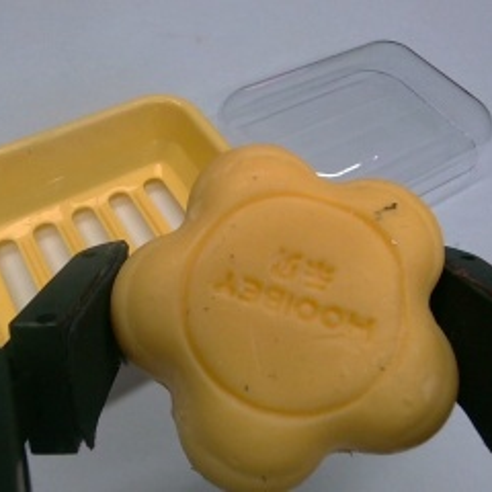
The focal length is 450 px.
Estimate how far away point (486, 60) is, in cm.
29.6
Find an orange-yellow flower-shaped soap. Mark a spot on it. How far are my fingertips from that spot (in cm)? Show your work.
Where the fingertips would meet: at (265, 275), depth ≈ 11.4 cm
Orange-yellow flower-shaped soap: at (273, 320), depth ≈ 6.3 cm
Forward = object depth - fingertip depth = 6.3 - 11.4 = -5.1 cm
Right of the fingertips ≈ -0.3 cm
Down from the fingertips ≈ 0.3 cm
Straight-line distance = sqrt(forward^2 + right^2 + down^2) = sqrt((-5.1)^2 + (-0.3)^2 + 0.3^2) = 5.1 cm
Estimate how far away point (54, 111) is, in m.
0.245
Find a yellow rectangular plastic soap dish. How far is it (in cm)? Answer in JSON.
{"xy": [85, 185], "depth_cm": 20.2}
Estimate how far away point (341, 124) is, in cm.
25.2
